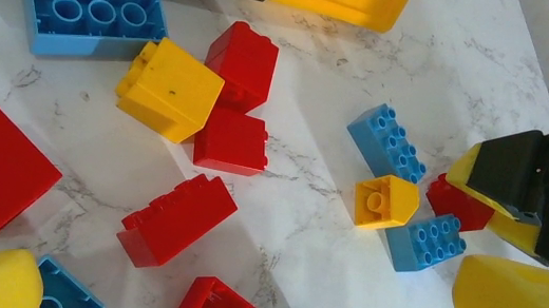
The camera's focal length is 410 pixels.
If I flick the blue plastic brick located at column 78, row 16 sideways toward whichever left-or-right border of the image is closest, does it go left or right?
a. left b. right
a
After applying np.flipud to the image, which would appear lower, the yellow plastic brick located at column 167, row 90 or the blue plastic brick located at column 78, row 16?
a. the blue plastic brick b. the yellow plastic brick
a
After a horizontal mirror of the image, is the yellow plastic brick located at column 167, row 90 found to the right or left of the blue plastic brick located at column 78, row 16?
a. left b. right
a
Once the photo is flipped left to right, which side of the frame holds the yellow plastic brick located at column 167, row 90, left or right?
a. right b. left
a
